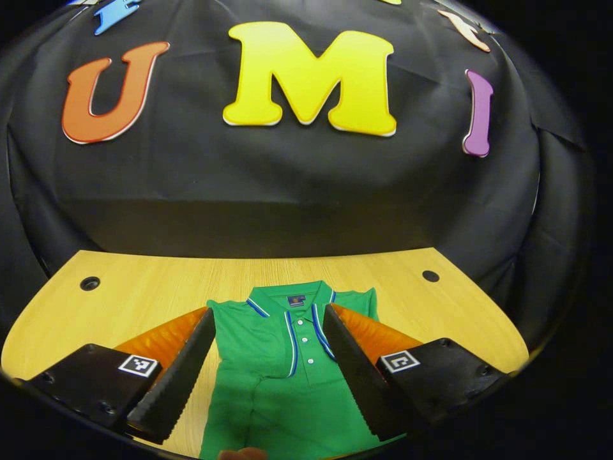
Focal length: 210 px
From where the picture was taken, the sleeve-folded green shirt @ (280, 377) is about 207 millimeters away.
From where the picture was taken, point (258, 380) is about 198 millimeters away.
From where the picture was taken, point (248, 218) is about 370 millimeters away.
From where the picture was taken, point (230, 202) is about 345 millimeters away.
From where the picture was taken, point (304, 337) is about 282 millimeters away.
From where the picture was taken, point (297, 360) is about 238 millimeters away.
